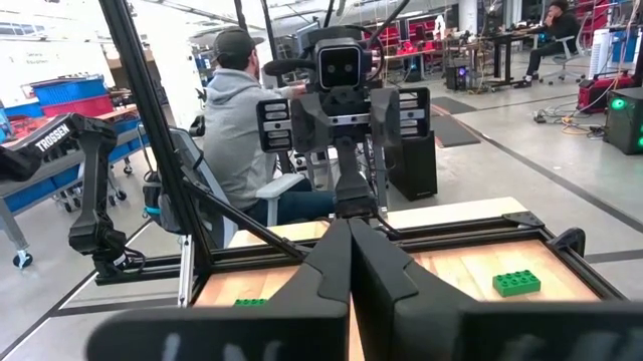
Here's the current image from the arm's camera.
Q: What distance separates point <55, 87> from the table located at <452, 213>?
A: about 3.98 m
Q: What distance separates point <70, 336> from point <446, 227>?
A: about 2.13 m
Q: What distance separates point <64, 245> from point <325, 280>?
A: about 3.69 m
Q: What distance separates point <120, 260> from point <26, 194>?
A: about 2.91 m
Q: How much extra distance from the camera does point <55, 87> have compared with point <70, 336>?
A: about 1.44 m
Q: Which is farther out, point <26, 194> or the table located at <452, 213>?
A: point <26, 194>
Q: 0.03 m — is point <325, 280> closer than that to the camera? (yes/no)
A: no
